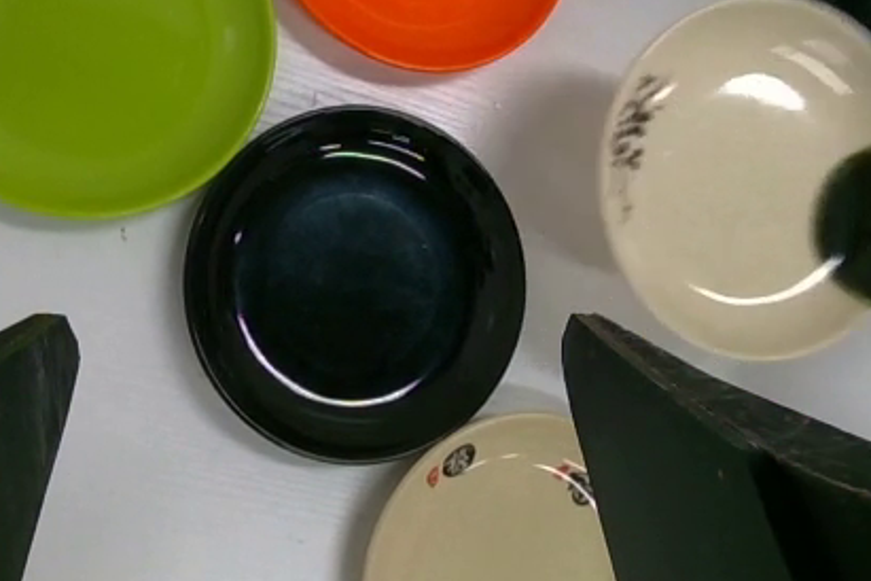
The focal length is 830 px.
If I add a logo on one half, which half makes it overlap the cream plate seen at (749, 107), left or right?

Right.

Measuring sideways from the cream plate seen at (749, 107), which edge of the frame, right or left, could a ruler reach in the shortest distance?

Right.

